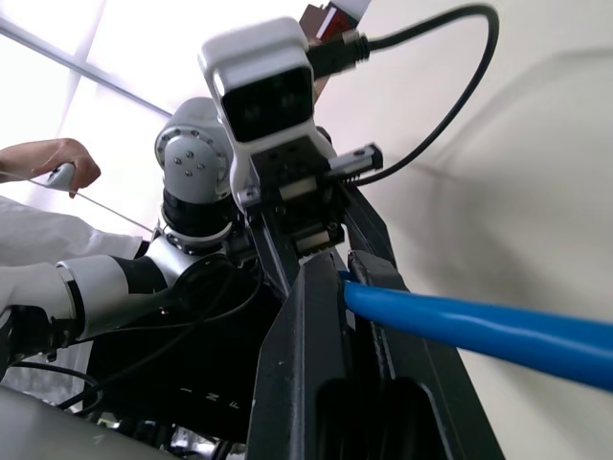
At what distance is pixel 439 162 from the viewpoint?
29.6cm

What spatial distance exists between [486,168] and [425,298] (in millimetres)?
232

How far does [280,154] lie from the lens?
0.185 metres

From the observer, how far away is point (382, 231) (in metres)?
0.170

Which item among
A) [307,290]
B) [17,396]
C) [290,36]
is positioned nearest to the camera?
[307,290]

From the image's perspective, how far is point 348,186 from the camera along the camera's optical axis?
0.191 m

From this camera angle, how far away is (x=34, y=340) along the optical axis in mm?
271

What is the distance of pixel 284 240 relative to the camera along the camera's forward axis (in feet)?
0.581

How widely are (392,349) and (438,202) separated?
0.797ft

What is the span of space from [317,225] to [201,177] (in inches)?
4.66

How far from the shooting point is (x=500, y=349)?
0.052 meters

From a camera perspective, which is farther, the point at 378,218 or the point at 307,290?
the point at 378,218

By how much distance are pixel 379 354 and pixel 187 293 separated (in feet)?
1.041

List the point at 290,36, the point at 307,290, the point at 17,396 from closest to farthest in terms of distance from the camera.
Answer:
the point at 307,290 → the point at 290,36 → the point at 17,396

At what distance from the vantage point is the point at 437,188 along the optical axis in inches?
11.35

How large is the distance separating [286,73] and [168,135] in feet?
0.448

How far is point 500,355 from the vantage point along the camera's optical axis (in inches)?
2.05

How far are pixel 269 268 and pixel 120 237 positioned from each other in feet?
2.577

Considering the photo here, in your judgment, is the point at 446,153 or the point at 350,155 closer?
the point at 350,155

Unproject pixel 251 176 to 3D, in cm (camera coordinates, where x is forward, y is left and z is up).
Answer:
(19.1, 2.6, 2.7)

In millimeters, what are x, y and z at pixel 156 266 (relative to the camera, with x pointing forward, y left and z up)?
(349, 135, -34)

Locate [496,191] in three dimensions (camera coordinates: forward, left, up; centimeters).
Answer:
(24.5, -12.6, 2.5)

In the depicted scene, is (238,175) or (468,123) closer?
(238,175)
